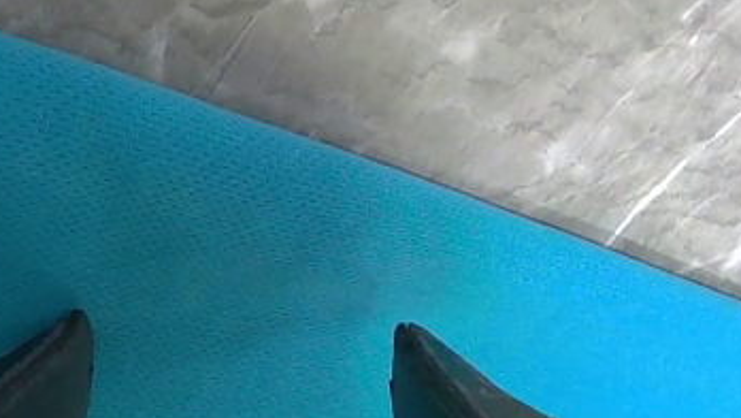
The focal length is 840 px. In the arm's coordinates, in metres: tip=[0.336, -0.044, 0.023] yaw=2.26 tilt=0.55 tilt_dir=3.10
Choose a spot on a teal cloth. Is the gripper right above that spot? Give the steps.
Teal cloth: at (235, 342)
Spot straight below the gripper: (218, 307)
Gap right in the image ~ 0.004 m
Gap up in the image ~ -0.008 m
Image right, in the arm's axes = (cos(yaw), sin(yaw)) = (cos(2.26), sin(2.26)) = (-0.636, 0.772)
Image up, in the arm's axes = (-sin(yaw), cos(yaw)) = (-0.772, -0.636)
Move = gap right * image right + gap up * image up = 0.004 * (-0.636, 0.772) + (-0.008) * (-0.772, -0.636) = (0.004, 0.008) m
Goal = tip + move = (0.336, -0.044) + (0.004, 0.008) = (0.340, -0.036) m
Length of the move = sqrt(0.004**2 + 0.008**2) = 0.009 m
Lined up (within 0.02 m)? 0.009 < 0.02, so yes
